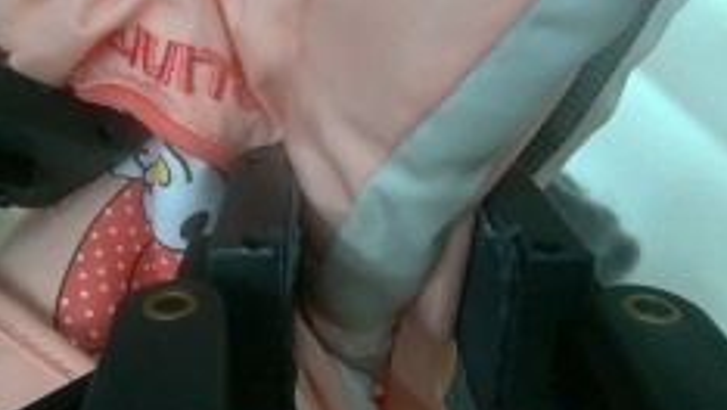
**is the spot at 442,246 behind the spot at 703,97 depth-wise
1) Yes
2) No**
2) No

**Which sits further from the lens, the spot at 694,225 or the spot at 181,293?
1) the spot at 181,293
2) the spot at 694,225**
2) the spot at 694,225

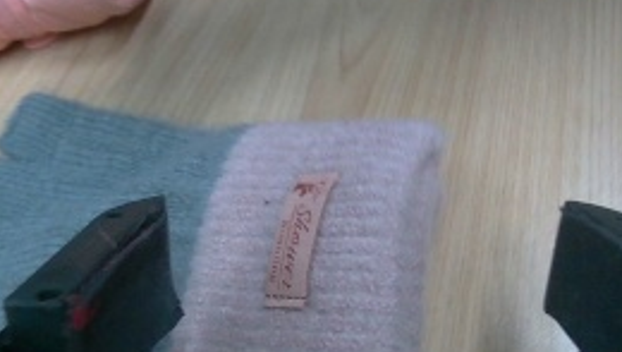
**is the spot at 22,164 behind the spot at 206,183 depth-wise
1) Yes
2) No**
1) Yes

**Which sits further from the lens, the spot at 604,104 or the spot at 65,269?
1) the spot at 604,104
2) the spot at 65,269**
1) the spot at 604,104

